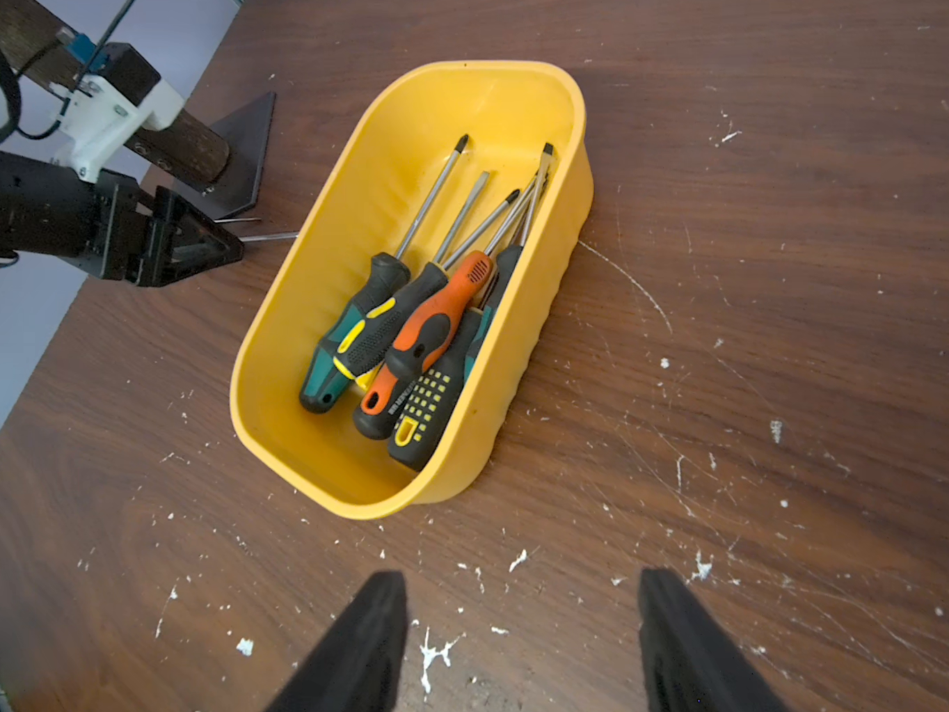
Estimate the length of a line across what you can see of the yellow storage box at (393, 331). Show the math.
Physical size ≈ 25.1 cm
Edge pixels: (322, 504), (507, 61)
Size in the image = √((507 - 322)² + (504 - 61)²) = 480 px
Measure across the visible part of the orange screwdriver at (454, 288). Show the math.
Physical size ≈ 18.1 cm
Edge pixels: (362, 433), (518, 191)
Size in the image = √((518 - 362)² + (433 - 191)²) = 288 px
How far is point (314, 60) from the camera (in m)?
0.533
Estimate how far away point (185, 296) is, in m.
0.470
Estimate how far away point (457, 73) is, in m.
0.297
